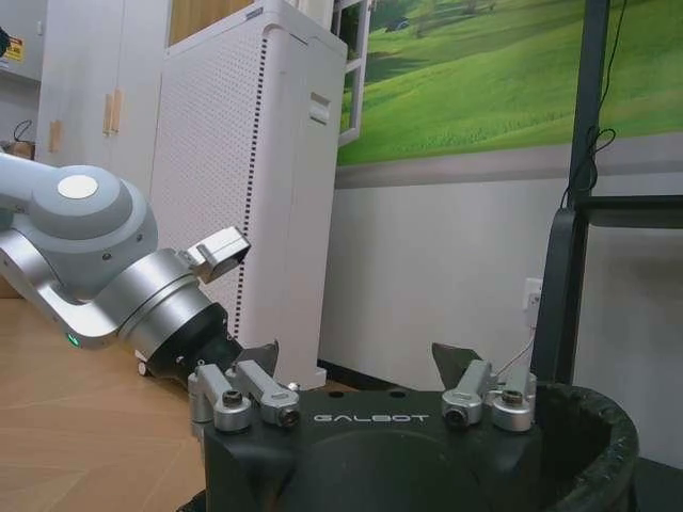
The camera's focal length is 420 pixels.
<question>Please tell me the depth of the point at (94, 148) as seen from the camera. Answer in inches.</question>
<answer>69.9 in</answer>
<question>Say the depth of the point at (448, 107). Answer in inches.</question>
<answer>48.2 in</answer>
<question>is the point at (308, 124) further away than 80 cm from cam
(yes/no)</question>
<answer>yes</answer>
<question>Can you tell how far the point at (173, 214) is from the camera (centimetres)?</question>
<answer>122.3 cm</answer>
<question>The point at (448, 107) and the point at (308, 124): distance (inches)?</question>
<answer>17.2 in</answer>
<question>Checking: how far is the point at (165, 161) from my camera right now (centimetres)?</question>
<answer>127.4 cm</answer>
